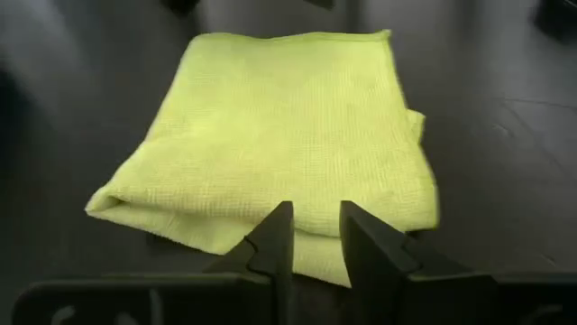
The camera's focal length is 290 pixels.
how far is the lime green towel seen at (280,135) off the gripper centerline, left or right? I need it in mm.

left 17

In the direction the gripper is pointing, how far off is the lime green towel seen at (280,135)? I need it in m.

0.095

